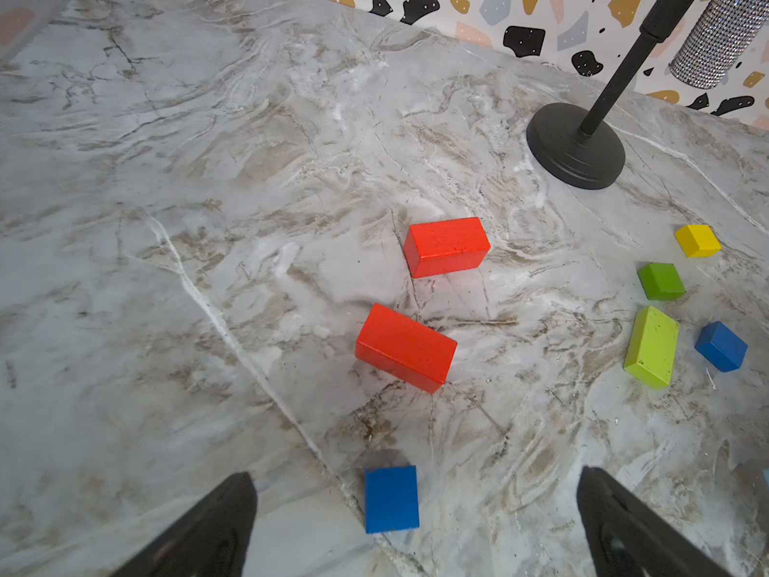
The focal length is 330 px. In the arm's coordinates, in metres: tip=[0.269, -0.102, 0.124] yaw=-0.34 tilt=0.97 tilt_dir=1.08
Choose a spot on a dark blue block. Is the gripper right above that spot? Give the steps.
Dark blue block: at (390, 486)
Going straight down, the gripper lands at: (375, 494)
Gap right in the image ≈ 0.008 m
Gap up in the image ≈ 0.004 m
Image right, in the arm's axes = (cos(yaw), sin(yaw)) = (cos(-0.34), sin(-0.34)) = (0.943, -0.333)
Image up, in the arm's axes = (-sin(yaw), cos(yaw)) = (0.333, 0.943)
Move = gap right × image right + gap up × image up = 0.008 × (0.943, -0.333) + 0.004 × (0.333, 0.943) = (0.009, 0.001) m
New position = tip + move = (0.269, -0.102) + (0.009, 0.001) = (0.278, -0.101) m
Length of the move = √(0.009² + 0.001²) = 0.009 m
Lined up (within 0.02 m)? 0.009 < 0.02, so yes
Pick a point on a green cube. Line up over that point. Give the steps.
Green cube: at (662, 283)
Going straight down, the gripper lands at: (375, 494)
Gap right in the image ≈ 0.254 m
Gap up in the image ≈ 0.155 m
Image right, in the arm's axes = (cos(yaw), sin(yaw)) = (cos(-0.34), sin(-0.34)) = (0.943, -0.333)
Image up, in the arm's axes = (-sin(yaw), cos(yaw)) = (0.333, 0.943)
Move = gap right × image right + gap up × image up = 0.254 × (0.943, -0.333) + 0.155 × (0.333, 0.943) = (0.291, 0.062) m
New position = tip + move = (0.269, -0.102) + (0.291, 0.062) = (0.560, -0.040) m
Length of the move = √(0.291² + 0.062²) = 0.298 m
Lined up already (within 0.02 m)? 0.298 ≥ 0.02, so no
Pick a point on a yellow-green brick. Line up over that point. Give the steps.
Yellow-green brick: at (652, 348)
Going straight down, the gripper lands at: (375, 494)
Gap right in the image ≈ 0.220 m
Gap up in the image ≈ 0.096 m
Image right, in the arm's axes = (cos(yaw), sin(yaw)) = (cos(-0.34), sin(-0.34)) = (0.943, -0.333)
Image up, in the arm's axes = (-sin(yaw), cos(yaw)) = (0.333, 0.943)
Move = gap right × image right + gap up × image up = 0.220 × (0.943, -0.333) + 0.096 × (0.333, 0.943) = (0.239, 0.017) m
New position = tip + move = (0.269, -0.102) + (0.239, 0.017) = (0.508, -0.085) m
Length of the move = √(0.239² + 0.017²) = 0.240 m
Lined up already (within 0.02 m)? 0.240 ≥ 0.02, so no
